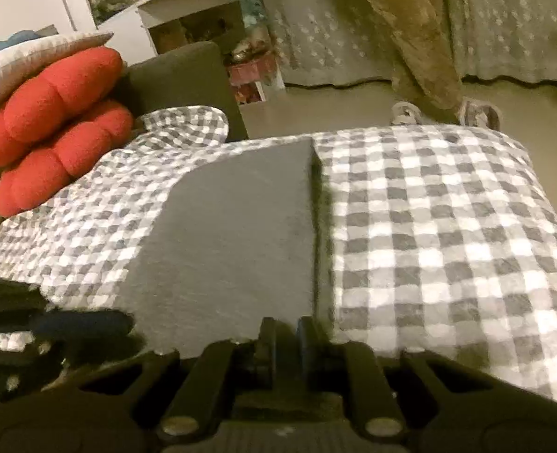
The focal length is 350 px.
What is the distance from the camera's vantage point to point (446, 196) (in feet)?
0.843

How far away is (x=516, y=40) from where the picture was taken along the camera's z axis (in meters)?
1.189

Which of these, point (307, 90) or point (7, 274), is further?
point (307, 90)

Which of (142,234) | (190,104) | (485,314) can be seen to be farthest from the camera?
(190,104)

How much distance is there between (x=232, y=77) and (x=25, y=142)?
59.25 inches

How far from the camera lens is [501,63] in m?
1.309

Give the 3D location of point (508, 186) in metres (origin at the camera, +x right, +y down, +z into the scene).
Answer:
(0.195, -0.036, 0.248)

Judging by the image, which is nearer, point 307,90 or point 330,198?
point 330,198

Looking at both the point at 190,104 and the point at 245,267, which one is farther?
the point at 190,104

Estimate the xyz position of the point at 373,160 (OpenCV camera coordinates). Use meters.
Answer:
(0.091, -0.064, 0.324)

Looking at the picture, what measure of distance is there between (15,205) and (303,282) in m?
0.643

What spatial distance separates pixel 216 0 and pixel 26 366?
5.426ft

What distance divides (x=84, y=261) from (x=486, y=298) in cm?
36.7

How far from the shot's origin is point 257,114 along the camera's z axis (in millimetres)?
1767

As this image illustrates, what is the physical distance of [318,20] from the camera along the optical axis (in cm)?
157.1

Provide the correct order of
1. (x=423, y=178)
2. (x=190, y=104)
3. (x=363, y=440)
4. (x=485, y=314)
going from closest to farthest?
(x=363, y=440), (x=485, y=314), (x=423, y=178), (x=190, y=104)

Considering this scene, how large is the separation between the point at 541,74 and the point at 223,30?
5.614 feet

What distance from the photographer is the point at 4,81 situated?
0.463 m

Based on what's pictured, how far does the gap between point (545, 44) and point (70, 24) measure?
2.137 m

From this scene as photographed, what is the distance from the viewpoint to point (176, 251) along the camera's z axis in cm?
20.5

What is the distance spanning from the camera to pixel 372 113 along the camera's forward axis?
56.02 inches

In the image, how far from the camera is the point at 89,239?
36.5 cm

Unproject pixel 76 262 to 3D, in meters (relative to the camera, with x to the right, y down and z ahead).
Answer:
(-0.223, 0.037, 0.337)
